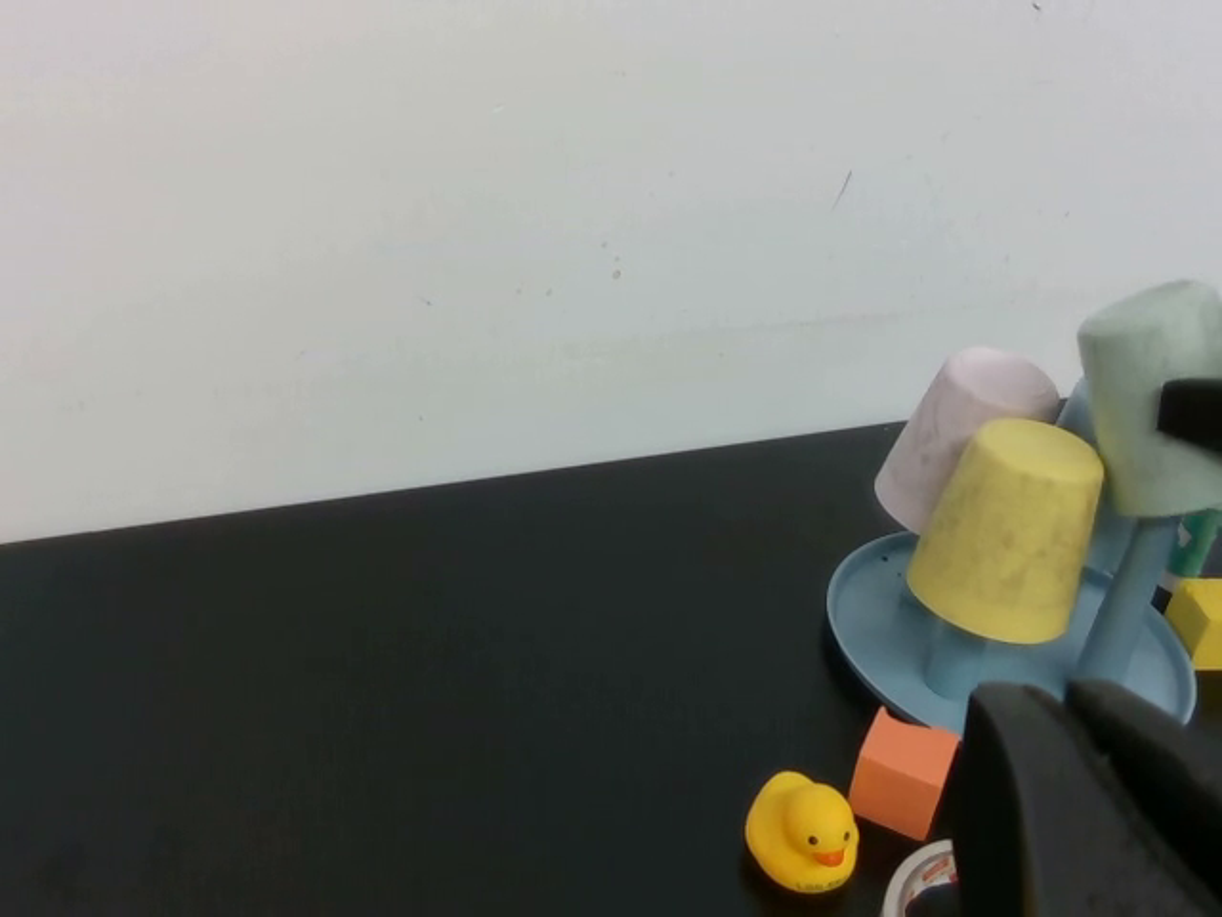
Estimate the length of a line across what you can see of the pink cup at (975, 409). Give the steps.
True size ≈ 10.4 cm
Endpoints: (876, 496), (1030, 362)
Size in the image = √((1030 - 876)² + (496 - 362)²) = 204 px
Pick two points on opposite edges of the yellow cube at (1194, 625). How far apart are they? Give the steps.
True size ≈ 4.7 cm
Endpoints: (1194, 579), (1194, 665)
Size in the image = 665 - 579 = 86 px
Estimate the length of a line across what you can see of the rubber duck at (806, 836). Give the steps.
True size ≈ 4.6 cm
Endpoints: (750, 808), (854, 860)
Size in the image = √((854 - 750)² + (860 - 808)²) = 116 px
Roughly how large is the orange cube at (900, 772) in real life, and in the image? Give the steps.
True size ≈ 4.4 cm
Endpoints: (884, 824), (916, 726)
Size in the image = √((916 - 884)² + (824 - 726)²) = 103 px
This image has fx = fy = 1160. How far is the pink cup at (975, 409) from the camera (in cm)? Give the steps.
Depth = focal length × true size / size in the image = 1160 × 10.4 / 204 = 59.1 cm
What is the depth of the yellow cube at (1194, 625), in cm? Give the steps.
Depth = focal length × true size / size in the image = 1160 × 4.7 / 86 = 63.4 cm
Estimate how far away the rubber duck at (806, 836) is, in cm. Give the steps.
Depth = focal length × true size / size in the image = 1160 × 4.6 / 116 = 46.0 cm
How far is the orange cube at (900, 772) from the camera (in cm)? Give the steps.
Depth = focal length × true size / size in the image = 1160 × 4.4 / 103 = 49.6 cm
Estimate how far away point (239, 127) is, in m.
0.553
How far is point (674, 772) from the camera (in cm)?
52.2
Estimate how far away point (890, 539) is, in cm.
68.1
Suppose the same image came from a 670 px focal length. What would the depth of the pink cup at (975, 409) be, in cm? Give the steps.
Depth = focal length × true size / size in the image = 670 × 10.4 / 204 = 34.2 cm
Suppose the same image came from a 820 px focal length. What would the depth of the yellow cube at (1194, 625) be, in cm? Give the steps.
Depth = focal length × true size / size in the image = 820 × 4.7 / 86 = 44.8 cm
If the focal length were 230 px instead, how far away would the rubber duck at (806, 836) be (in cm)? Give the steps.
Depth = focal length × true size / size in the image = 230 × 4.6 / 116 = 9.1 cm
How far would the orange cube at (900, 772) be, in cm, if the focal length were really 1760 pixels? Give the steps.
Depth = focal length × true size / size in the image = 1760 × 4.4 / 103 = 75.2 cm
